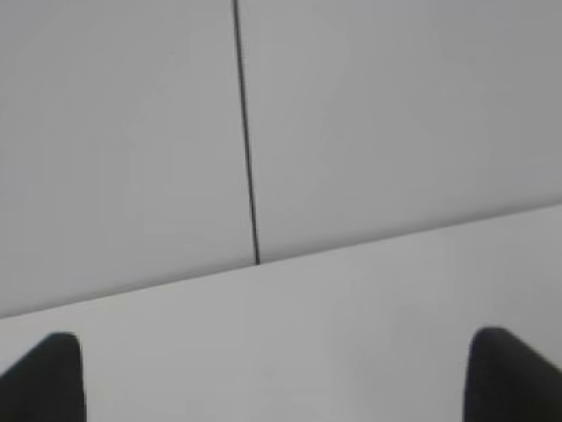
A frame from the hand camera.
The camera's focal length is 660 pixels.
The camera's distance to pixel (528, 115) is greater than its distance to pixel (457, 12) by 71 millimetres.
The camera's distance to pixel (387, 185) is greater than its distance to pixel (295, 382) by 94 millimetres.
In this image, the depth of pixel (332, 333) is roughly 463 millimetres.
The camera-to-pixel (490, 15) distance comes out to 455 millimetres.
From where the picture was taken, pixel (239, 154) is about 476 millimetres away.
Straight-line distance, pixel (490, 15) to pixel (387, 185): 146 millimetres.
